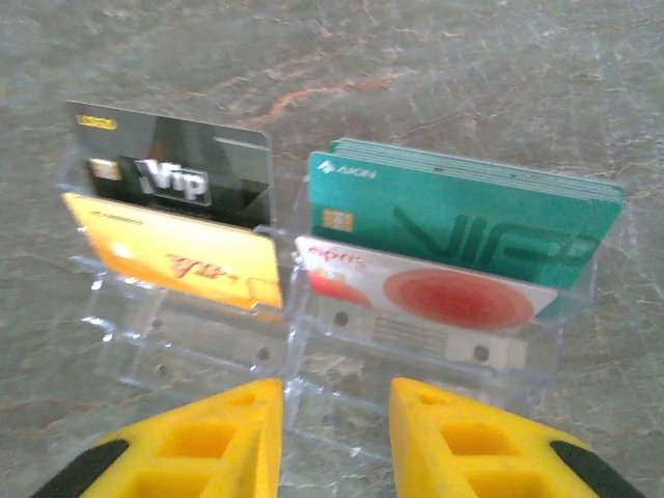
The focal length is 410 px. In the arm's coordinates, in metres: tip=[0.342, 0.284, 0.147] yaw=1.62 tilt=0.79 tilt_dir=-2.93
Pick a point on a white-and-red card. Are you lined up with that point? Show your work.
White-and-red card: at (436, 296)
Where the gripper would land, going straight down: (376, 389)
Gap right in the picture: about 0.028 m
Gap up in the picture: about 0.034 m
Picture right, in the arm's axes = (cos(yaw), sin(yaw)) = (cos(1.62), sin(1.62)) = (-0.049, 0.999)
Picture up, in the arm's axes = (-sin(yaw), cos(yaw)) = (-0.999, -0.049)
Move = gap right * picture right + gap up * picture up = 0.028 * (-0.049, 0.999) + 0.034 * (-0.999, -0.049) = (-0.035, 0.026) m
New position = tip + move = (0.342, 0.284) + (-0.035, 0.026) = (0.307, 0.310) m
Distance to move = sqrt((-0.035)^2 + 0.026^2) = 0.044 m
Lined up (within 0.02 m)? 0.044 >= 0.02, so no
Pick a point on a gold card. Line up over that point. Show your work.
Gold card: at (176, 259)
Where the gripper would land, going straight down: (376, 389)
Gap right in the picture: about -0.076 m
Gap up in the picture: about 0.053 m
Picture right, in the arm's axes = (cos(yaw), sin(yaw)) = (cos(1.62), sin(1.62)) = (-0.049, 0.999)
Picture up, in the arm's axes = (-sin(yaw), cos(yaw)) = (-0.999, -0.049)
Move = gap right * picture right + gap up * picture up = -0.076 * (-0.049, 0.999) + 0.053 * (-0.999, -0.049) = (-0.049, -0.079) m
New position = tip + move = (0.342, 0.284) + (-0.049, -0.079) = (0.293, 0.205) m
Distance to move = sqrt((-0.049)^2 + (-0.079)^2) = 0.093 m
Lined up before moving (within 0.02 m)? 0.093 >= 0.02, so no
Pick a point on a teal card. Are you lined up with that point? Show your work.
Teal card: at (498, 233)
Where the gripper would land, going straight down: (376, 389)
Gap right in the picture: about 0.047 m
Gap up in the picture: about 0.049 m
Picture right, in the arm's axes = (cos(yaw), sin(yaw)) = (cos(1.62), sin(1.62)) = (-0.049, 0.999)
Picture up, in the arm's axes = (-sin(yaw), cos(yaw)) = (-0.999, -0.049)
Move = gap right * picture right + gap up * picture up = 0.047 * (-0.049, 0.999) + 0.049 * (-0.999, -0.049) = (-0.051, 0.045) m
New position = tip + move = (0.342, 0.284) + (-0.051, 0.045) = (0.291, 0.329) m
Distance to move = sqrt((-0.051)^2 + 0.045^2) = 0.068 m
Lined up (within 0.02 m)? 0.068 >= 0.02, so no
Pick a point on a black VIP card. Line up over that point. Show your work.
Black VIP card: at (171, 171)
Where the gripper would land, going straight down: (376, 389)
Gap right in the picture: about -0.071 m
Gap up in the picture: about 0.082 m
Picture right, in the arm's axes = (cos(yaw), sin(yaw)) = (cos(1.62), sin(1.62)) = (-0.049, 0.999)
Picture up, in the arm's axes = (-sin(yaw), cos(yaw)) = (-0.999, -0.049)
Move = gap right * picture right + gap up * picture up = -0.071 * (-0.049, 0.999) + 0.082 * (-0.999, -0.049) = (-0.078, -0.075) m
New position = tip + move = (0.342, 0.284) + (-0.078, -0.075) = (0.264, 0.209) m
Distance to move = sqrt((-0.078)^2 + (-0.075)^2) = 0.108 m
Lined up before moving (within 0.02 m)? 0.108 >= 0.02, so no
